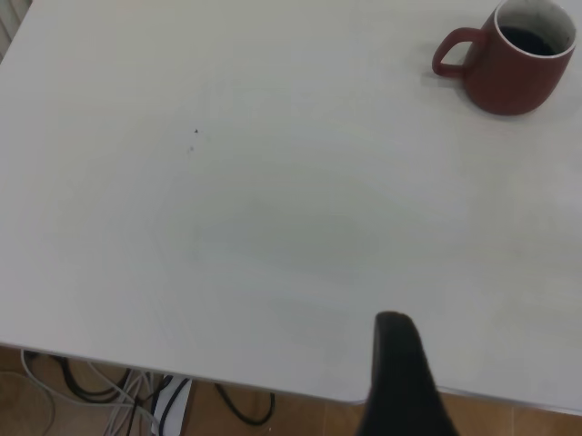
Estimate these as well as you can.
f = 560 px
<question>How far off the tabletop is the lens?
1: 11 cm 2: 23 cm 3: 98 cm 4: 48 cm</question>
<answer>4</answer>
